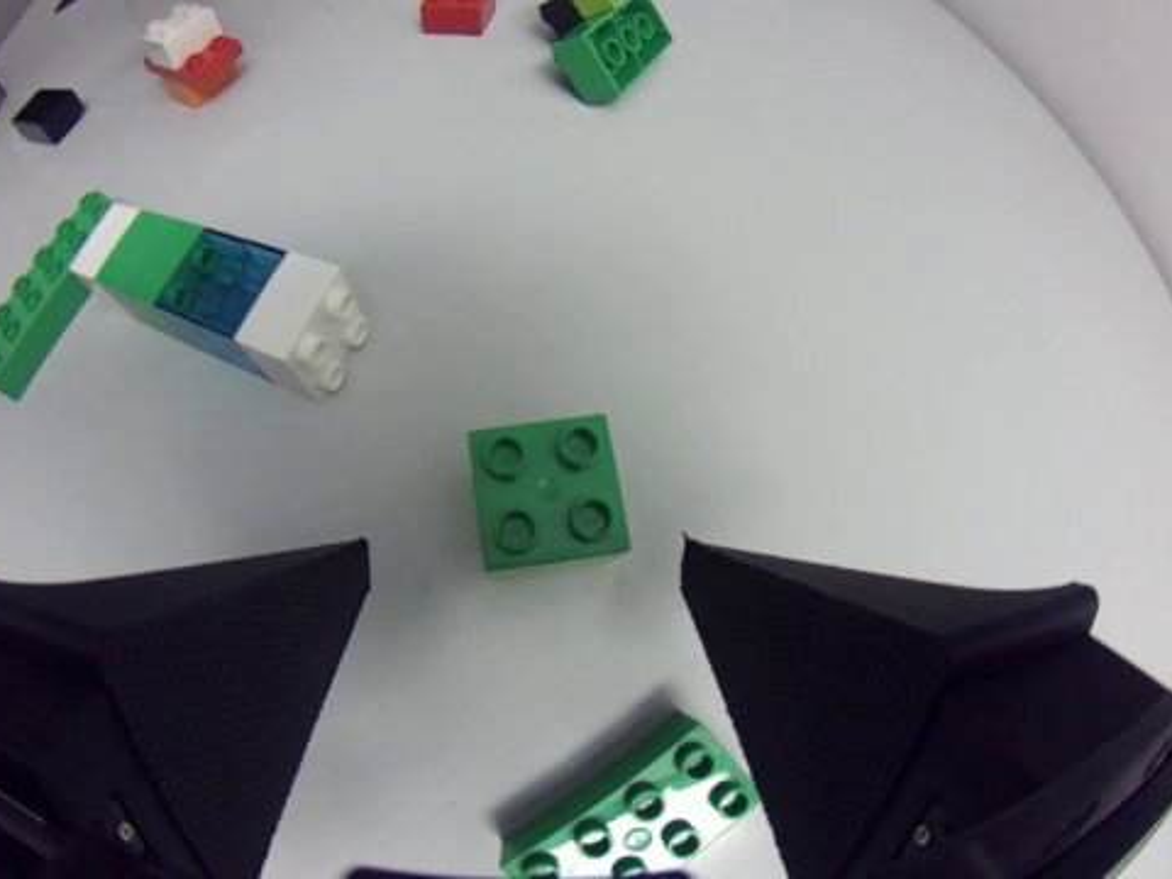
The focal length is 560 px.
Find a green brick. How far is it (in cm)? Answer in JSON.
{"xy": [545, 474], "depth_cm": 11.9}
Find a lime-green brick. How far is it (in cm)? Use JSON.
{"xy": [155, 245], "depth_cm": 14.9}
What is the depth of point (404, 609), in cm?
14.4
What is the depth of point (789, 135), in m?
0.214
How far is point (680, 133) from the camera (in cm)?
20.9
